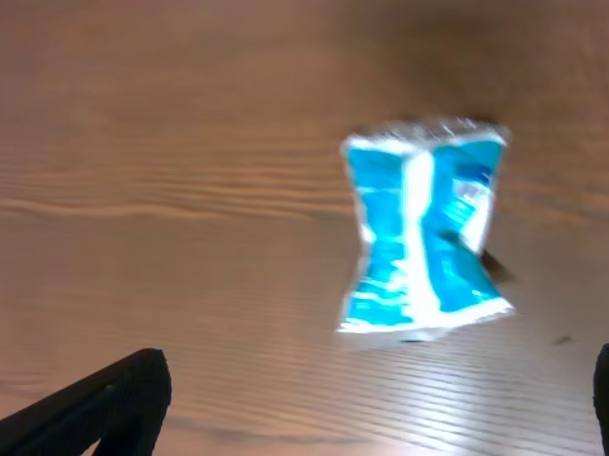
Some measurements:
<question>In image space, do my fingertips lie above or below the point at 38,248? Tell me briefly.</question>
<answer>In the image, the fingertips are below the point at 38,248.</answer>
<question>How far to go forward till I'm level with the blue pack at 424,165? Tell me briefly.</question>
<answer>Approx. 20.5 cm.</answer>
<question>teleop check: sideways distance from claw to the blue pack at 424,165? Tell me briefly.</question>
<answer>Approximately 4.3 cm to the right.</answer>
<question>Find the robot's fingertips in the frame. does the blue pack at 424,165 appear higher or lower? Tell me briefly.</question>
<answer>In the frame, the blue pack at 424,165 appears higher than the robot's fingertips.</answer>
